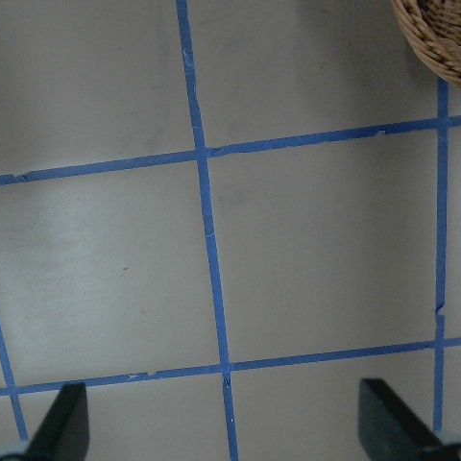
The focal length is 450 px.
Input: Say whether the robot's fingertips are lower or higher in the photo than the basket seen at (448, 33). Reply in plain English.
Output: The robot's fingertips are lower in the photo.
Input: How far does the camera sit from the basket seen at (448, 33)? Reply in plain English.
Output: Depth: 15.7 inches.
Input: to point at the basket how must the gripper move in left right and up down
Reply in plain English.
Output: The move is 8.7 inches right and 8.2 inches up.
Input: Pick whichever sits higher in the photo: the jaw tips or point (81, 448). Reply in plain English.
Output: In the photo, the jaw tips appear higher than point (81, 448).
